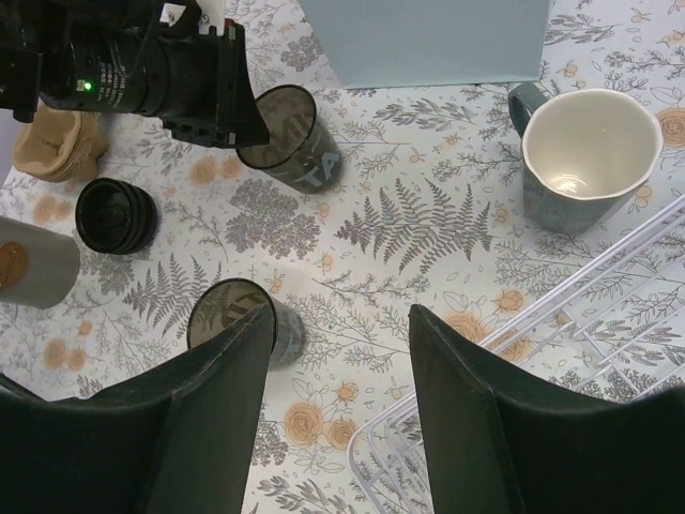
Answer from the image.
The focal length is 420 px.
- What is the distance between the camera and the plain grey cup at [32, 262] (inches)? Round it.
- 20 inches
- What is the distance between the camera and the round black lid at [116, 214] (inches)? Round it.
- 20 inches
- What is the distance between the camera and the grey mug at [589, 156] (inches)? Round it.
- 13 inches
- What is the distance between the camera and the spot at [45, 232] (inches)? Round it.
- 21 inches
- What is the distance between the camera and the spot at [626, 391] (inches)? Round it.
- 13 inches
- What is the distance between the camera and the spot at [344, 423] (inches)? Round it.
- 16 inches
